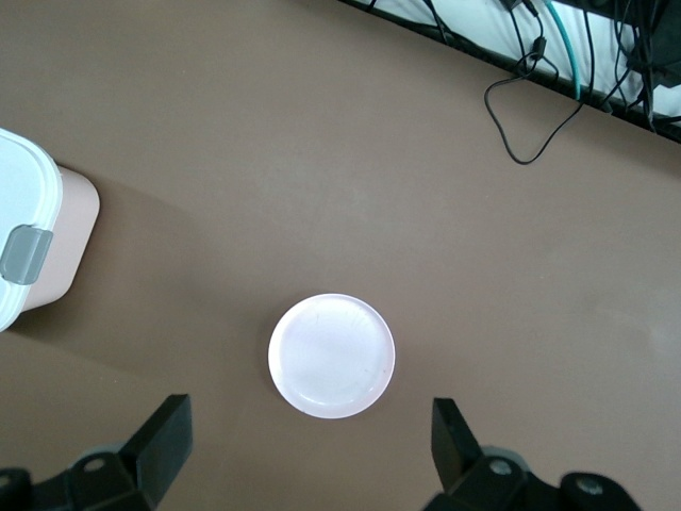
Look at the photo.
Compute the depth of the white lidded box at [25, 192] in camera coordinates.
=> 0.450 metres
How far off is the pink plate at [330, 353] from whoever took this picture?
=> 0.619 metres
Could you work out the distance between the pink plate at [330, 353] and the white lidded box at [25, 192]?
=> 0.431 metres
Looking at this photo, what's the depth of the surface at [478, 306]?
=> 0.629 metres
